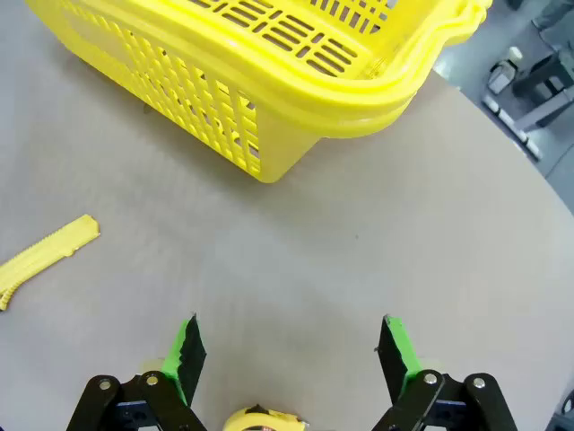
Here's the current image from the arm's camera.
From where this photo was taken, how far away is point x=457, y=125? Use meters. 0.302 meters
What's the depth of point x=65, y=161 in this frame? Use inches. 9.6 inches
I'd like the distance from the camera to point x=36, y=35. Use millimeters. 265 millimeters
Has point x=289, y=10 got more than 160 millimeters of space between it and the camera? yes
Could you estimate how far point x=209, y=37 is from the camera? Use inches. 2.9 inches
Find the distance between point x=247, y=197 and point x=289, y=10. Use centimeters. 21.6 centimeters
